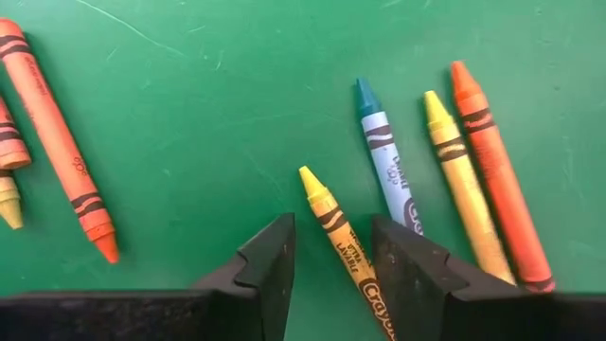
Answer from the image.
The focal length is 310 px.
Question: is the gripper right of the white-wrapped blue crayon at pixel (388,166)? Reply YES or NO.
Answer: NO

Question: Compared to the yellow crayon at pixel (333,232), does the orange crayon at pixel (492,170) lie to the left or the right in this wrist-camera image?
Answer: right

Question: Relative position in the image: is the yellow crayon at pixel (333,232) right or left of the gold crayon at pixel (457,180)?
Answer: left

Question: Answer up or down. In the frame, which way is the yellow crayon at pixel (333,232) from the orange crayon at pixel (492,170)?
Answer: down

Question: If the gripper has to get closer to the white-wrapped blue crayon at pixel (388,166), which way should it move vertically in the image, down or up?
Answer: up

Question: Gripper should avoid the gold crayon at pixel (457,180). Up or down in the image?
Answer: down

